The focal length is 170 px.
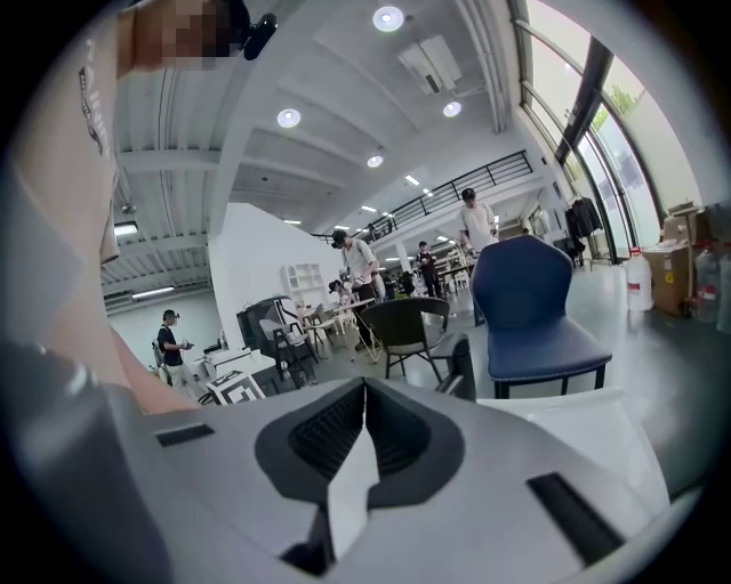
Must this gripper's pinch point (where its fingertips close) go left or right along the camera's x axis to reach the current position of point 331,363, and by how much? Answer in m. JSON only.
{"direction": "left", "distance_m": 0.465}

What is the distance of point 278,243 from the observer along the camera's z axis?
12.562 ft

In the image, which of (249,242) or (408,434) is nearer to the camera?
(408,434)

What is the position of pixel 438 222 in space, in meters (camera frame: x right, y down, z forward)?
(2.426, -2.455, 5.507)

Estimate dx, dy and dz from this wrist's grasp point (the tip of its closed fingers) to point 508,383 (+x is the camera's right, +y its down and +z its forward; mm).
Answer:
(418, 212, 279)

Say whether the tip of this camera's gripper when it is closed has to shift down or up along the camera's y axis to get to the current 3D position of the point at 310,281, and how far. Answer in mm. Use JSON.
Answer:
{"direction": "up", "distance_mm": 364}

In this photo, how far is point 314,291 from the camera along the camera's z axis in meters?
4.30

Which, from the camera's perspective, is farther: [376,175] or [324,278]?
[376,175]

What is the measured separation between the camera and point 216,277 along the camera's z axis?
7.214 feet

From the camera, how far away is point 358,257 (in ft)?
6.85

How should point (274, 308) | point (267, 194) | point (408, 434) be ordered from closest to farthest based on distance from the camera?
point (408, 434)
point (274, 308)
point (267, 194)

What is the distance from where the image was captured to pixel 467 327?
1.94m

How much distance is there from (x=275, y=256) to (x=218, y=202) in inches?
84.95

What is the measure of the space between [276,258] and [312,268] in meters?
0.95

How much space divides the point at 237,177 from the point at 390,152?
18.766 feet

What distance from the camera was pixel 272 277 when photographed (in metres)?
3.57

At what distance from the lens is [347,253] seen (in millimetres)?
2116

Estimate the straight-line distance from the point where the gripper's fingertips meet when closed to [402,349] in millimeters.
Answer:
898

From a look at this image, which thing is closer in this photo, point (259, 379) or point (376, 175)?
point (259, 379)

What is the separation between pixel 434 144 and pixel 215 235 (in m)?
7.01

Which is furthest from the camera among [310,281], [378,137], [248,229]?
[378,137]

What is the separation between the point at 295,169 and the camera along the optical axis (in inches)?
207.95

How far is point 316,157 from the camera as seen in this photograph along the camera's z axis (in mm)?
5175

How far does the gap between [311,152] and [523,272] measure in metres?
6.95

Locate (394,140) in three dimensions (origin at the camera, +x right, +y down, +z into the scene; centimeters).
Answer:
(98.2, -571.6, 515.1)

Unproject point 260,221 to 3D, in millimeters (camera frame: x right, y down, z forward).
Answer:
(-2582, -1724, 3575)

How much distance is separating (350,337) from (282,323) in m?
1.29
